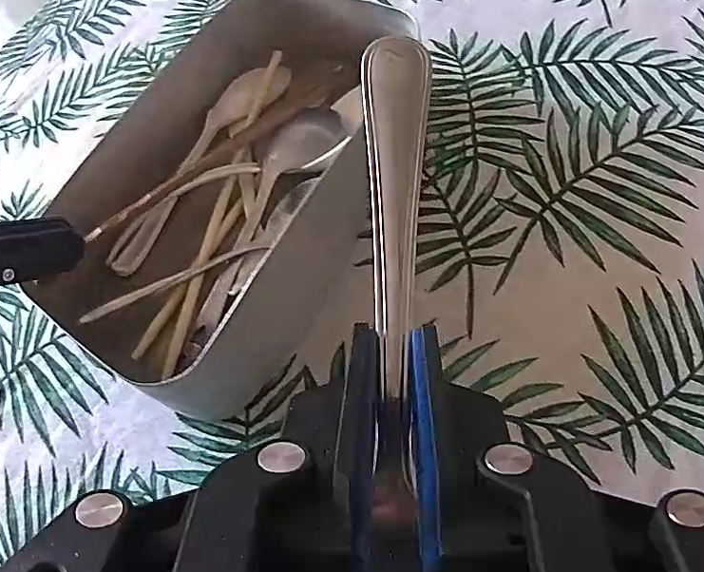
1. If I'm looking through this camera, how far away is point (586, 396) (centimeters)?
About 21.6cm
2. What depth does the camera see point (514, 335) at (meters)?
About 0.235m
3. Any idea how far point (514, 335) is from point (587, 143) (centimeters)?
About 10.7cm
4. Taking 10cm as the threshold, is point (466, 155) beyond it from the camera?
Yep
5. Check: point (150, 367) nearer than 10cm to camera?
Nope
